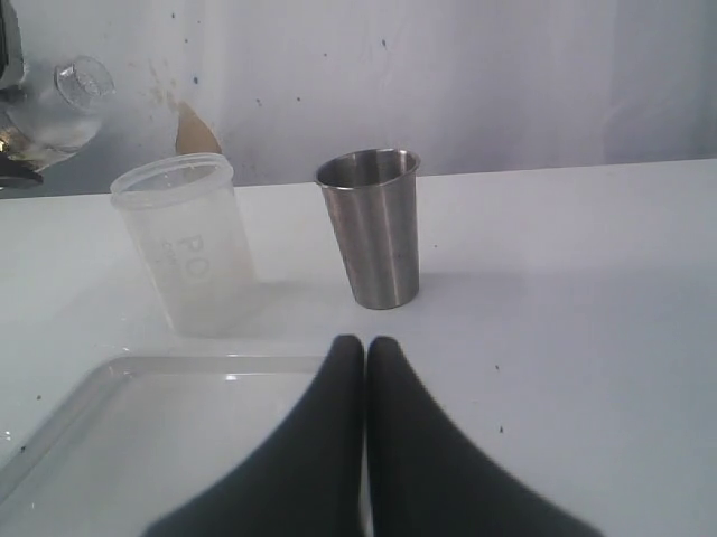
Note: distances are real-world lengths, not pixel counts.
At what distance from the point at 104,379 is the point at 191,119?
59.9 cm

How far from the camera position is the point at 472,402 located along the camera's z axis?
376mm

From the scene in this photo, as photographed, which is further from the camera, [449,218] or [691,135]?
[691,135]

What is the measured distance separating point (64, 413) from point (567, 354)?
0.382 meters

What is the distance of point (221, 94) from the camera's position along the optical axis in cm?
91.9

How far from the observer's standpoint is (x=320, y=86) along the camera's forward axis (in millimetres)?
865

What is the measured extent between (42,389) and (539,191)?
0.558 m

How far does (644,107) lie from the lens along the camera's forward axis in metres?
0.758

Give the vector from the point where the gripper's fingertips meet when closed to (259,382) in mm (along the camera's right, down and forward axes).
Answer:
(-78, 73, 312)

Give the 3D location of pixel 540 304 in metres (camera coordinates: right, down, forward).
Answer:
(0.154, 0.050, 0.464)

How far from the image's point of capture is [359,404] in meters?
0.092

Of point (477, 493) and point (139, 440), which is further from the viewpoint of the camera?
point (139, 440)

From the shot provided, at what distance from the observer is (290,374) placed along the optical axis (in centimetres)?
43.4

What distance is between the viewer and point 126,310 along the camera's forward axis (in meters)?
0.574

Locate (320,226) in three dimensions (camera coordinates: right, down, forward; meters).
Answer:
(-0.045, -0.023, 0.686)

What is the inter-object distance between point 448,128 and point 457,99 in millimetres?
45

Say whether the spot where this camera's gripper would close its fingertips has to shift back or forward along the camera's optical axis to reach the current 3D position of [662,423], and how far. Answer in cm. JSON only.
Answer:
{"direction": "forward", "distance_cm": 21.5}

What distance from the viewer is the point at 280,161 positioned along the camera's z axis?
0.948 m

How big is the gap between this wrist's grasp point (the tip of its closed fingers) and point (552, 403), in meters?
0.283

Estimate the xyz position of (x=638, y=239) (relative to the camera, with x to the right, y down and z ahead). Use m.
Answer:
(0.269, -0.005, 0.533)

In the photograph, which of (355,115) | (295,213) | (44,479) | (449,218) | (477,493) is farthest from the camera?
(355,115)

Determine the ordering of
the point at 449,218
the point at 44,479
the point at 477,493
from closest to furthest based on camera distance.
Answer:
the point at 477,493 < the point at 44,479 < the point at 449,218

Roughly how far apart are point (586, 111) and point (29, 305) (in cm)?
74.9

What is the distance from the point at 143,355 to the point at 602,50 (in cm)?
67.2

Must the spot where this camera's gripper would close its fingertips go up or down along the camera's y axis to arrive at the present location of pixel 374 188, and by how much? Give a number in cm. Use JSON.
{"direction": "up", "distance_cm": 7.7}

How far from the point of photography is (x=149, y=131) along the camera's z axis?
0.991m

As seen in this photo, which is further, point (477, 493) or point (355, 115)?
point (355, 115)
